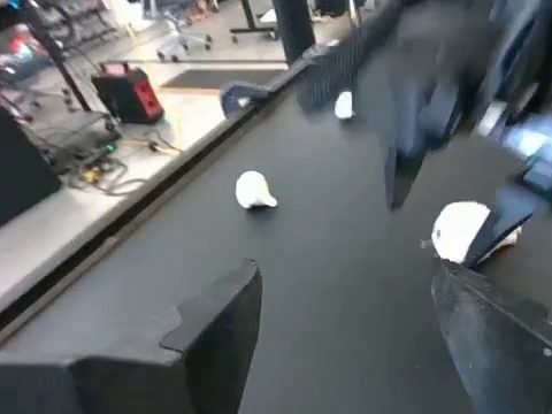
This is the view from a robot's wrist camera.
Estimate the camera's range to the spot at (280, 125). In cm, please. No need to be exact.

Around 51cm.

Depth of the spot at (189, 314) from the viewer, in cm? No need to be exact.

It's 7cm away.

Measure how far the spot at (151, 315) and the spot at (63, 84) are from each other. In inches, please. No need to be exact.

It comes to 150in.

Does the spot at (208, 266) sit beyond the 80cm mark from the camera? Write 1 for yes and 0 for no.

0

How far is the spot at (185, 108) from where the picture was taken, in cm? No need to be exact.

301cm from the camera.

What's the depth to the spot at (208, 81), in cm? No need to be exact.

The spot at (208, 81) sits about 339cm away.

